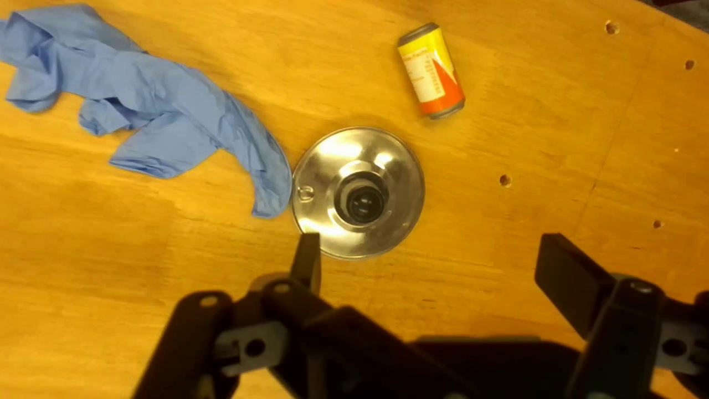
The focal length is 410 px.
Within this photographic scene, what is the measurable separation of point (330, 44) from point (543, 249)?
0.179 meters

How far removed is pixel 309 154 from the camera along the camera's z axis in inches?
10.43

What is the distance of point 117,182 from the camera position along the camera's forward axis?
25.3cm

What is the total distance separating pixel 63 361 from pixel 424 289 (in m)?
0.258

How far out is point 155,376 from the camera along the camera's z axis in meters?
0.082

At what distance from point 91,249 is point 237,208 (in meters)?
0.094

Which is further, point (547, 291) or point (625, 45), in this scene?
point (625, 45)

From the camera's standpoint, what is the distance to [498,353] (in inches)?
3.59

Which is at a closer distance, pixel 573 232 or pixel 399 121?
pixel 399 121

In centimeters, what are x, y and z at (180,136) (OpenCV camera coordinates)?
(-10.8, -4.0, 25.0)

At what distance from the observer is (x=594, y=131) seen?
0.317 meters

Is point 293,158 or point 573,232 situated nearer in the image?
point 293,158

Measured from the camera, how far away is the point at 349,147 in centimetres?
26.7

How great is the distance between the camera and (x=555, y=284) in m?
0.147

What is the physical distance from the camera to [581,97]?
306 millimetres

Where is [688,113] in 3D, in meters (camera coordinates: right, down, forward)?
(0.271, -0.072, 0.332)

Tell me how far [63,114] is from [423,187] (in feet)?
0.747

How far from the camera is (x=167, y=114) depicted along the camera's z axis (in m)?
0.244

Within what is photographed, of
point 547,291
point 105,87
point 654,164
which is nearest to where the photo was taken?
point 547,291

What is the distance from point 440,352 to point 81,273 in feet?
0.861

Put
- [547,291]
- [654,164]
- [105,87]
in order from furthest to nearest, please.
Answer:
1. [654,164]
2. [105,87]
3. [547,291]

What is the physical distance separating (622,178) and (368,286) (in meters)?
0.228

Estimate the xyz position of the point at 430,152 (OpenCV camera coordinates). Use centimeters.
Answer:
(5.4, -3.6, 29.2)
